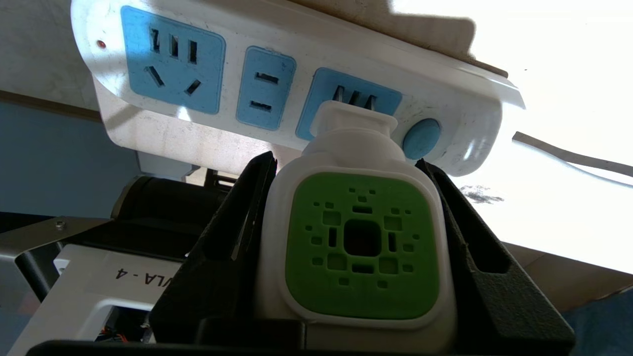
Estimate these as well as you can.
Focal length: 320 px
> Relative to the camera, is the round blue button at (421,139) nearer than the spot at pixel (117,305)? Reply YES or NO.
YES
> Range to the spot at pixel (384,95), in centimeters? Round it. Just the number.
14
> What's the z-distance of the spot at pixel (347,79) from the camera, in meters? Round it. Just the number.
0.13
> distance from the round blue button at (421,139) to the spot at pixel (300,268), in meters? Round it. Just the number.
0.09
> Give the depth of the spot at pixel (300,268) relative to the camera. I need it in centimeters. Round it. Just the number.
7
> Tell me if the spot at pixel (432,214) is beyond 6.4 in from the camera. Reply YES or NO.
NO
